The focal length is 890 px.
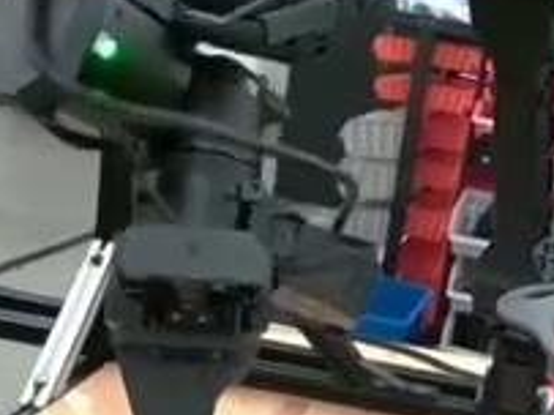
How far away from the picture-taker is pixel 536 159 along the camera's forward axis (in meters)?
0.67

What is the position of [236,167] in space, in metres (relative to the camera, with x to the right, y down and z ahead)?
(-0.016, -0.017, 0.413)

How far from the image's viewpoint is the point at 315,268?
1.367ft

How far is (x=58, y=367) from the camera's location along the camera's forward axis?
0.77 meters

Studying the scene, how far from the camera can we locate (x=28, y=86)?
0.37 metres

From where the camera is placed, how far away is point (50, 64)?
372 mm

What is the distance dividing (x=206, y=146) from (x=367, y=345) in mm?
548

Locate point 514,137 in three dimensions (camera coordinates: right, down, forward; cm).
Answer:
(18.4, -5.6, 67.4)

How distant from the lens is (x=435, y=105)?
294.8 cm

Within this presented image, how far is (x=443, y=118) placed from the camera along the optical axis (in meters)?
2.94

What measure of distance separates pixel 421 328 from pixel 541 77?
6.805 feet

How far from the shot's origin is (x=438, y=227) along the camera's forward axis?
2.97 metres

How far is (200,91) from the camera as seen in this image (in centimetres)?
41.8

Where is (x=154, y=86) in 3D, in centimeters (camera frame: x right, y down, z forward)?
(-4.8, -5.0, 40.1)
